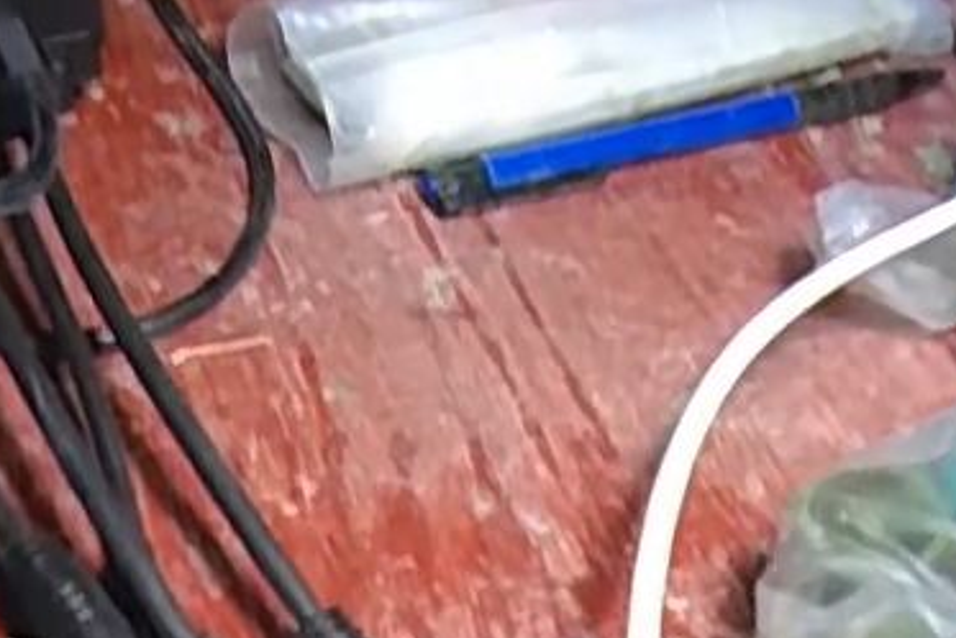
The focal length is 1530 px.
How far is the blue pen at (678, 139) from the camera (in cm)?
34.8
